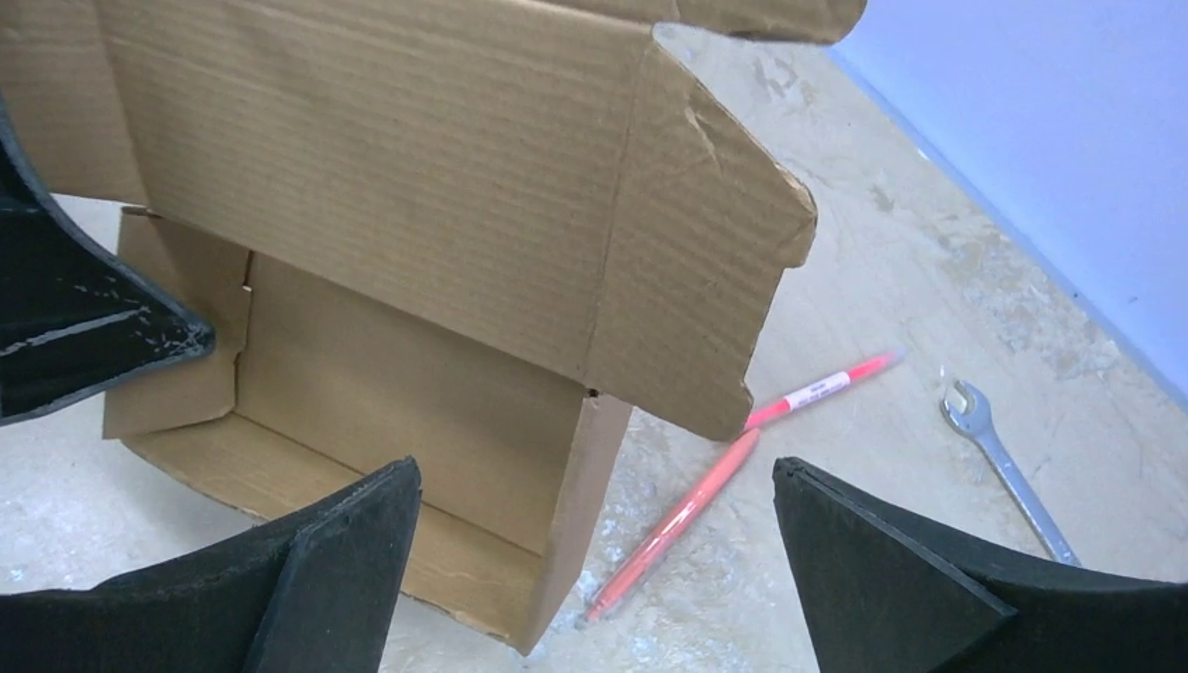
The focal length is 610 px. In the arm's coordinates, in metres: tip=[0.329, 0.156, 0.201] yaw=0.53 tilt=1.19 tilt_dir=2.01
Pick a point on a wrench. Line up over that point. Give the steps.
Wrench: at (971, 421)
Going straight down, the gripper lands at: (547, 496)
Offset right in the picture ≈ 0.292 m
Offset up in the picture ≈ 0.065 m
Picture right, in the arm's axes = (cos(yaw), sin(yaw)) = (cos(0.53), sin(0.53)) = (0.863, 0.506)
Picture up, in the arm's axes = (-sin(yaw), cos(yaw)) = (-0.506, 0.863)
Move = offset right × picture right + offset up × picture up = 0.292 × (0.863, 0.506) + 0.065 × (-0.506, 0.863) = (0.219, 0.204) m
Goal = tip + move = (0.329, 0.156) + (0.219, 0.204) = (0.548, 0.360) m
Distance to move = √(0.219² + 0.204²) = 0.299 m
Already lined up (within 0.02 m)? 0.299 ≥ 0.02, so no
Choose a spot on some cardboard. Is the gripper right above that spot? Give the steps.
Cardboard: at (481, 232)
Going straight down, the gripper lands at: (547, 496)
Offset right in the picture ≈ -0.031 m
Offset up in the picture ≈ 0.053 m
Picture right, in the arm's axes = (cos(yaw), sin(yaw)) = (cos(0.53), sin(0.53)) = (0.863, 0.506)
Picture up, in the arm's axes = (-sin(yaw), cos(yaw)) = (-0.506, 0.863)
Move = offset right × picture right + offset up × picture up = -0.031 × (0.863, 0.506) + 0.053 × (-0.506, 0.863) = (-0.054, 0.030) m
Goal = tip + move = (0.329, 0.156) + (-0.054, 0.030) = (0.275, 0.186) m
Distance to move = √((-0.054)² + 0.030²) = 0.062 m
Lined up (within 0.02 m)? 0.062 ≥ 0.02, so no
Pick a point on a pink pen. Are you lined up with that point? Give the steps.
Pink pen: at (880, 363)
Going straight down, the gripper lands at: (547, 496)
Offset right in the picture ≈ 0.231 m
Offset up in the picture ≈ 0.102 m
Picture right, in the arm's axes = (cos(yaw), sin(yaw)) = (cos(0.53), sin(0.53)) = (0.863, 0.506)
Picture up, in the arm's axes = (-sin(yaw), cos(yaw)) = (-0.506, 0.863)
Move = offset right × picture right + offset up × picture up = 0.231 × (0.863, 0.506) + 0.102 × (-0.506, 0.863) = (0.148, 0.205) m
Goal = tip + move = (0.329, 0.156) + (0.148, 0.205) = (0.477, 0.361) m
Distance to move = √(0.148² + 0.205²) = 0.253 m
Lined up (within 0.02 m)? 0.253 ≥ 0.02, so no
